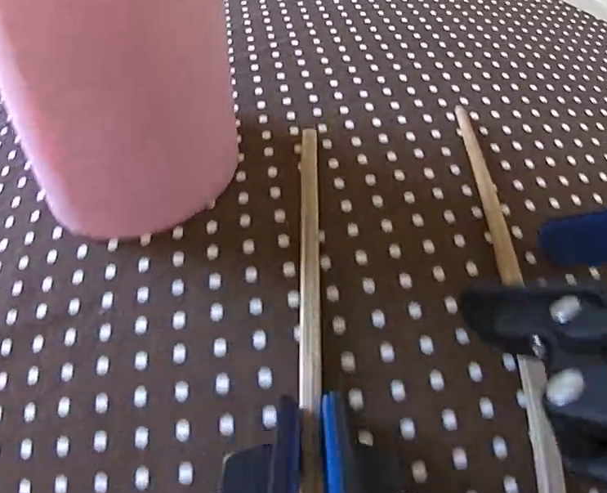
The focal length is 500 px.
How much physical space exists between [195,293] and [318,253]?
41 millimetres

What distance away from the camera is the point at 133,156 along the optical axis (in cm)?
14.5

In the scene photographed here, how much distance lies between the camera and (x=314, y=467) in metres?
0.114

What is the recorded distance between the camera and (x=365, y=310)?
0.152 metres

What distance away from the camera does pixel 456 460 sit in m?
0.123

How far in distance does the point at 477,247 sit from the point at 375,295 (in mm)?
43

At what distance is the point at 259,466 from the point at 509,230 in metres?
0.130

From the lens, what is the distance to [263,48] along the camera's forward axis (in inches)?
10.23

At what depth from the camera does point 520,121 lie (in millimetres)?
220

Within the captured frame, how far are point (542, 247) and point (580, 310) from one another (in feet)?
0.212

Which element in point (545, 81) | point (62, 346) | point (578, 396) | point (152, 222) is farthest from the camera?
point (545, 81)

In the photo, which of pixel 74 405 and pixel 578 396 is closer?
pixel 578 396

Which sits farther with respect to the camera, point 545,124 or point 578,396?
point 545,124

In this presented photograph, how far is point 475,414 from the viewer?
0.129 m

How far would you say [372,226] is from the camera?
0.175m

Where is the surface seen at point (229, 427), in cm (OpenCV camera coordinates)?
(-2.0, 4.8, 12.7)

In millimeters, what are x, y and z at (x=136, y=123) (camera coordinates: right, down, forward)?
(-48, -36, 137)
